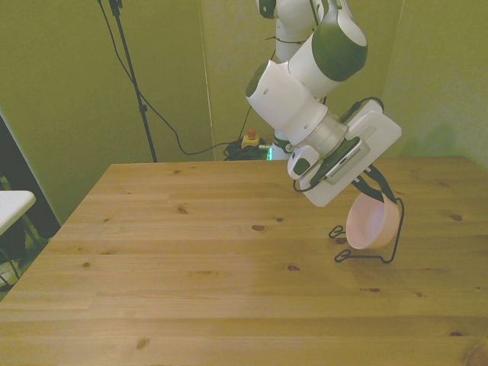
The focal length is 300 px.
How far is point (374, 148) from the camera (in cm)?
51.7
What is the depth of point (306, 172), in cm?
53.1
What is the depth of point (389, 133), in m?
0.506
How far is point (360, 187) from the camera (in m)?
0.553
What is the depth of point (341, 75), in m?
0.489
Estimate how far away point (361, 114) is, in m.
0.508
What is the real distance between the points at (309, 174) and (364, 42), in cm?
22.6
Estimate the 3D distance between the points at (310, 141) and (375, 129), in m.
0.113
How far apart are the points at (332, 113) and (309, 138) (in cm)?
6.0
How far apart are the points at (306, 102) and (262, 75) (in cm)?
8.3
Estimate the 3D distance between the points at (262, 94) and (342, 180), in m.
0.211
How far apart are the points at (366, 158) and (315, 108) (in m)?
0.129
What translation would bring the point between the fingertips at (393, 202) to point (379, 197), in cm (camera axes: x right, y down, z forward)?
-3.3, -0.9, -1.2
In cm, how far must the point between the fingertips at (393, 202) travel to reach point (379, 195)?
3.8
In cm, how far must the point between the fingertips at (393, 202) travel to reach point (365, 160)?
11.1
